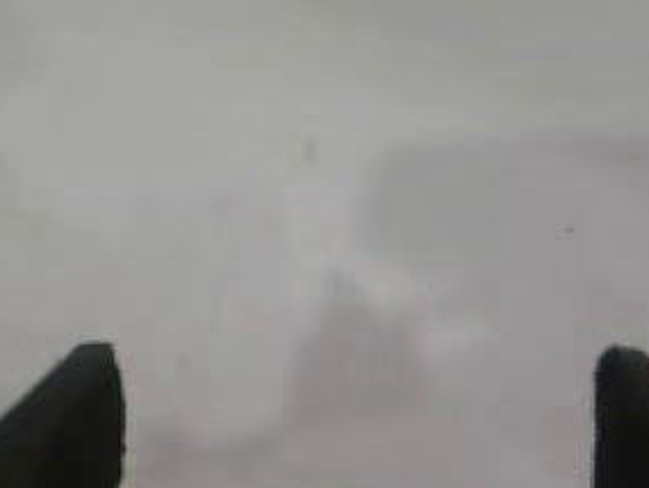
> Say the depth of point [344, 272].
239 mm
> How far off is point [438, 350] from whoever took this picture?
233 mm
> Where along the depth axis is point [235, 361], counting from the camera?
242 mm
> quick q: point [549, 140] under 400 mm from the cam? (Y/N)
Y
